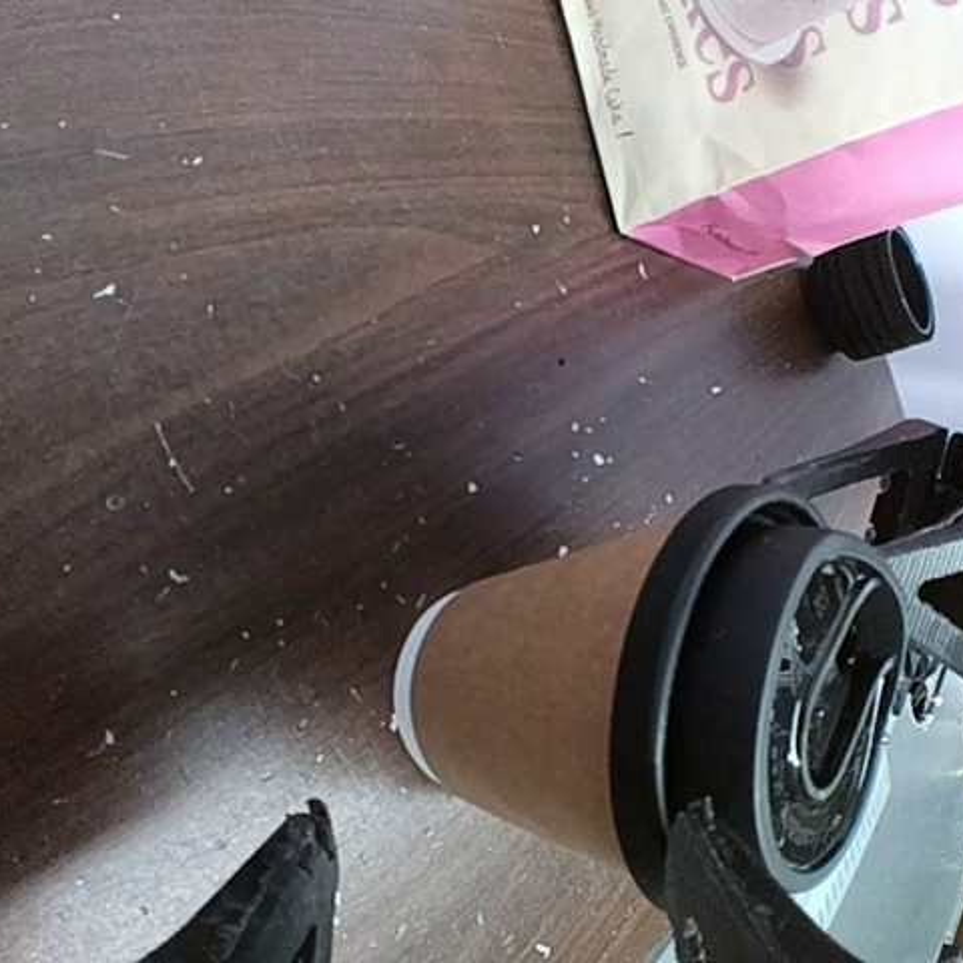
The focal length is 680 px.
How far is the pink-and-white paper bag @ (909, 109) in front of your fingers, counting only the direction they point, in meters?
The pink-and-white paper bag @ (909, 109): 0.162 m.
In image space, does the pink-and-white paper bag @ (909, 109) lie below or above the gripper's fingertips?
In the photo, the pink-and-white paper bag @ (909, 109) is above the gripper's fingertips.
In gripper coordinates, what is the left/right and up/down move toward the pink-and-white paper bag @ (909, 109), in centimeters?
Move the gripper 14.4 cm to the right and 13.7 cm up.
